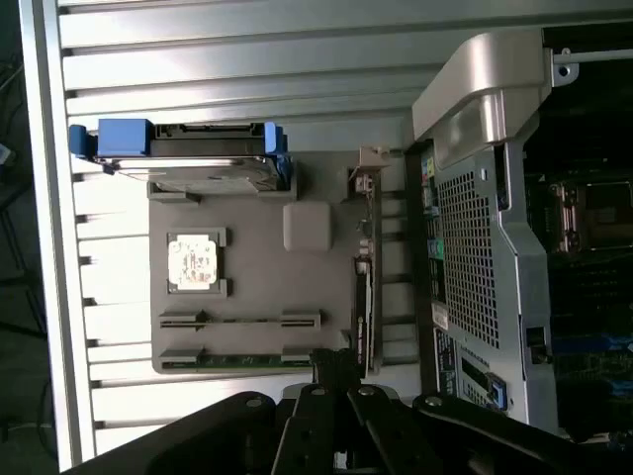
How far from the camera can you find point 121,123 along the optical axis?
209mm

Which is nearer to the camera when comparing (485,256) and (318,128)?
(485,256)

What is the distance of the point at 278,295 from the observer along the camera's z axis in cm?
35.8

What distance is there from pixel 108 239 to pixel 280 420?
32.8 centimetres

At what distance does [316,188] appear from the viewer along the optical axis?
35.8 cm

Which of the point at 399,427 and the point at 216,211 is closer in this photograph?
the point at 399,427

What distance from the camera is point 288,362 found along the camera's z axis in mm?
342

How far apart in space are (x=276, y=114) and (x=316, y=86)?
4.6 centimetres

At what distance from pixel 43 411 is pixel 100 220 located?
3.701 feet

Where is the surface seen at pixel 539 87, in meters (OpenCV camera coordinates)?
(0.118, -0.082, 0.203)

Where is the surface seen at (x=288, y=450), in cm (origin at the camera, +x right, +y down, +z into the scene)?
(-0.5, 4.1, 7.6)

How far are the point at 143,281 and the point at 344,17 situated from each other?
31.3cm

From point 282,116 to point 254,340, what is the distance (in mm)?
211

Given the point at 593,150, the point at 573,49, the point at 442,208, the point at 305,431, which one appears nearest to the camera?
the point at 305,431

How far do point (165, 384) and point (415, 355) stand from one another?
240mm

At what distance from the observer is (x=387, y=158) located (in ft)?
0.805

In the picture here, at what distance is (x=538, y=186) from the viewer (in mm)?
352

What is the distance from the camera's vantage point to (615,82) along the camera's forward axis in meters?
0.248

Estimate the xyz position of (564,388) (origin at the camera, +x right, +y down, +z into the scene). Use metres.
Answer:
(0.229, 0.134, 0.354)

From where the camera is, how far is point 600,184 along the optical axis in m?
0.350

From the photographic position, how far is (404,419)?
0.091 meters

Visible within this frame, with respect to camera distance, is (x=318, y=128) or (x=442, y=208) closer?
(x=442, y=208)

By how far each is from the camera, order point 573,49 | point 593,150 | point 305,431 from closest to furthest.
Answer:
point 305,431 → point 573,49 → point 593,150
